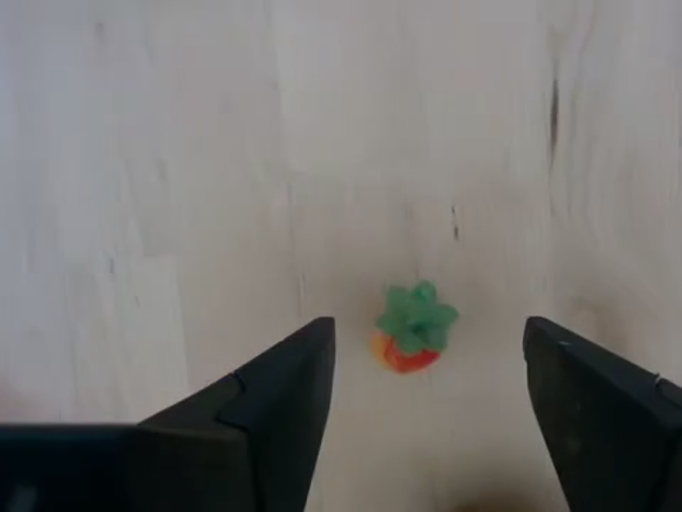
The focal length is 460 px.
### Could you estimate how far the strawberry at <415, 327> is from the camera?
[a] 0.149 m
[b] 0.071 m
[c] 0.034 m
[a] 0.149 m

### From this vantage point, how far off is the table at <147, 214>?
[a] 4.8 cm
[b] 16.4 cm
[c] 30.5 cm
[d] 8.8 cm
[b] 16.4 cm

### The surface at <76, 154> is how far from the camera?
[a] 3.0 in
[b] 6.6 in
[b] 6.6 in

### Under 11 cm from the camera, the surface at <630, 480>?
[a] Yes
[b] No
[a] Yes

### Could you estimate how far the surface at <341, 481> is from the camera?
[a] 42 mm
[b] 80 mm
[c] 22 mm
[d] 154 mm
[d] 154 mm

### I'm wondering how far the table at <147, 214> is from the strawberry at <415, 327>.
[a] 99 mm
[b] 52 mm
[a] 99 mm

